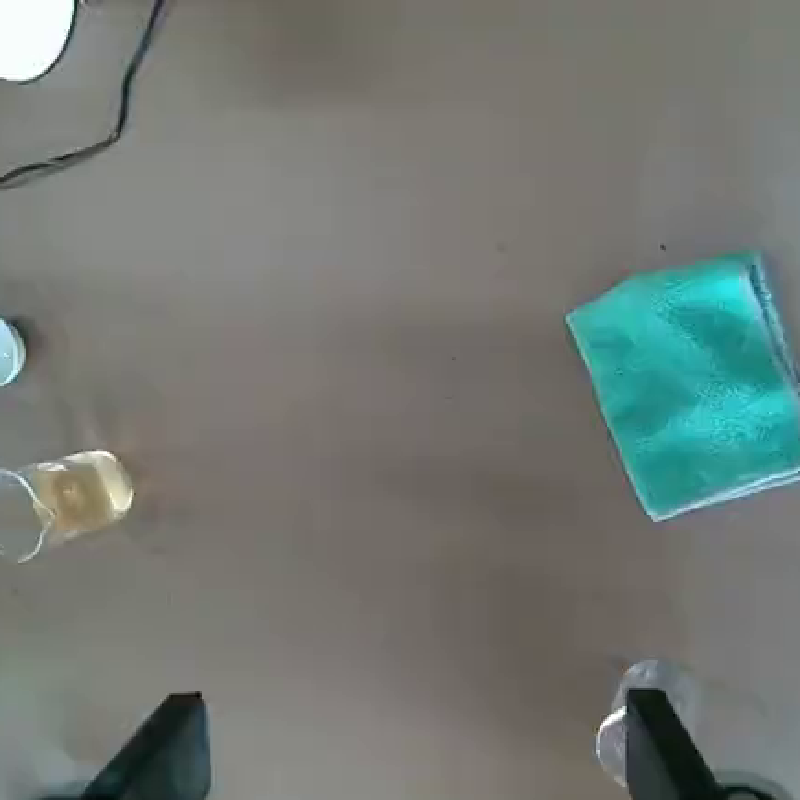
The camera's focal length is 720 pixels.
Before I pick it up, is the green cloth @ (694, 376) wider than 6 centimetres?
Yes.
